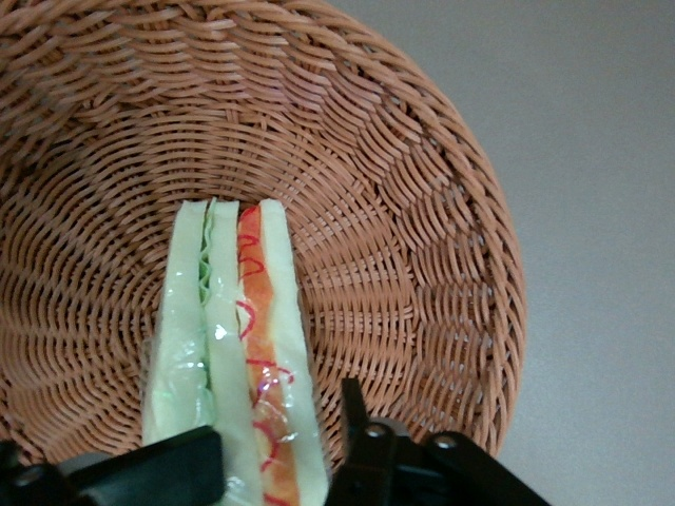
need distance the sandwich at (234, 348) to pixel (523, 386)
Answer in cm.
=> Between the sandwich at (234, 348) and pixel (523, 386), the distance is 16.8 centimeters.
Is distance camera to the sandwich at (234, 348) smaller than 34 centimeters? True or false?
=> true
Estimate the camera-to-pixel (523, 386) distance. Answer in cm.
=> Pixel (523, 386) appears at a camera distance of 23.3 centimeters.
